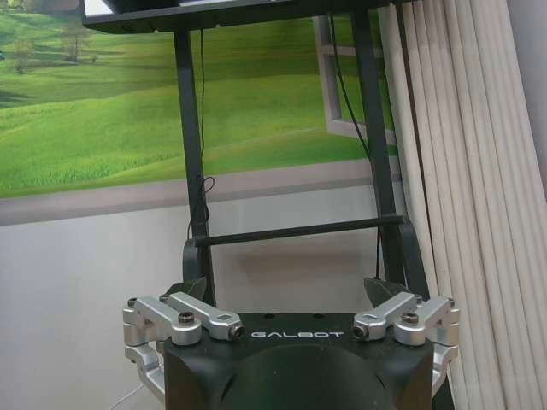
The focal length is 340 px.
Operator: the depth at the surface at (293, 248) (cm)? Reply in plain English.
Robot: Looking through the camera, the surface at (293, 248) is about 104.1 centimetres away.
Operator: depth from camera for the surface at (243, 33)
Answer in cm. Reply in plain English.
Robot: In this image, the depth of the surface at (243, 33) is roughly 107.4 centimetres.
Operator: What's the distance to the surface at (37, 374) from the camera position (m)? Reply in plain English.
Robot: The surface at (37, 374) sits 1.002 metres from the camera.
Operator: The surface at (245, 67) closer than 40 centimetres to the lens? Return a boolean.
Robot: false
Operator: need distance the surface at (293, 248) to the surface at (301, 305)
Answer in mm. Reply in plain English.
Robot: The 3D distance between the surface at (293, 248) and the surface at (301, 305) comes to 175 millimetres.
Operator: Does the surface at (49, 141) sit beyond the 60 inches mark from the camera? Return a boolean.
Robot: false
